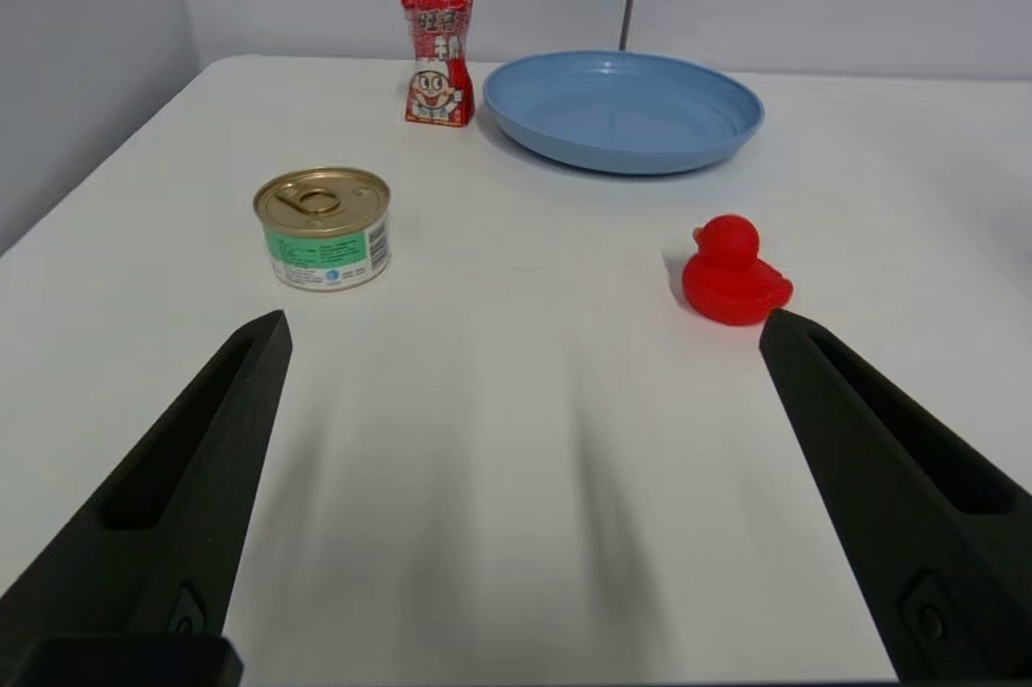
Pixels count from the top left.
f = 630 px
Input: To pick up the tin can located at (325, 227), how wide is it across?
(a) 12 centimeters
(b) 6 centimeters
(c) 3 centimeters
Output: (b)
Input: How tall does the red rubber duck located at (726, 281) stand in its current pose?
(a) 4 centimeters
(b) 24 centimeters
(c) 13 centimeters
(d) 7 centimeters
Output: (a)
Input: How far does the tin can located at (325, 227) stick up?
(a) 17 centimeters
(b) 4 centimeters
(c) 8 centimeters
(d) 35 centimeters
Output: (b)
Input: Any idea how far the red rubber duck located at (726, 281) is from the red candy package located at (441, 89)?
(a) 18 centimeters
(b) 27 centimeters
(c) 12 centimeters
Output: (b)
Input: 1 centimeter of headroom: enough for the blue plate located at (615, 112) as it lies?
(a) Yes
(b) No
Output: (b)
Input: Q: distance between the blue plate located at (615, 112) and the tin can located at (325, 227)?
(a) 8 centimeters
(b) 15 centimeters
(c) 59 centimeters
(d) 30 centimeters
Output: (d)
